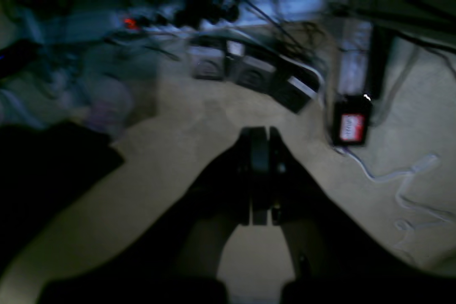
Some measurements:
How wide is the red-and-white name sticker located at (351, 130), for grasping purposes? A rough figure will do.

Roughly 6 centimeters

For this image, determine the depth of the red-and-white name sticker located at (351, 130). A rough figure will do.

Roughly 64 centimeters

